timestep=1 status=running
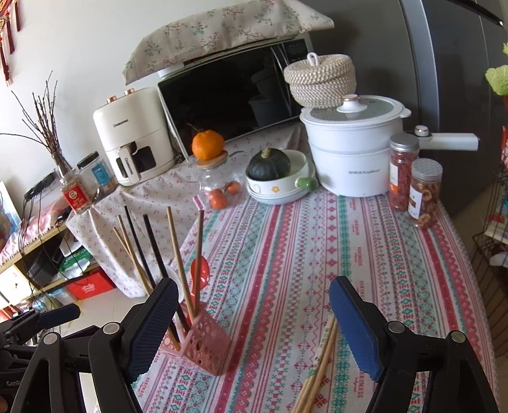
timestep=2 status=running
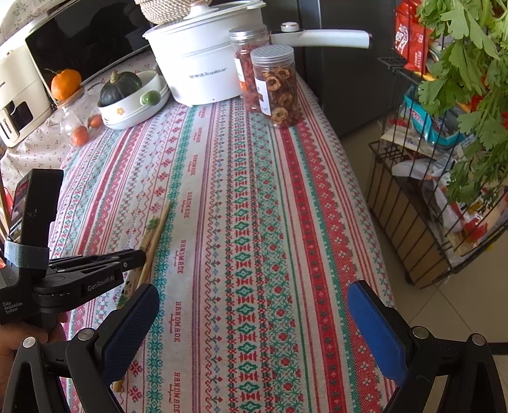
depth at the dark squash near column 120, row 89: 381 mm
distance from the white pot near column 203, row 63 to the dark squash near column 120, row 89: 201 mm
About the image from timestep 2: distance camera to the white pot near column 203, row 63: 335 mm
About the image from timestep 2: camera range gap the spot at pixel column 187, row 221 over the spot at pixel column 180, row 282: 46 mm
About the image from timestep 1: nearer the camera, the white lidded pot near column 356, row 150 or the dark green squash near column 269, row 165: the white lidded pot
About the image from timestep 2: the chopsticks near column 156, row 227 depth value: 275 mm
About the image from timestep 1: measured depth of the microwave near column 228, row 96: 618 mm
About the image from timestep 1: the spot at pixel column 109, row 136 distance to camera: 622 mm
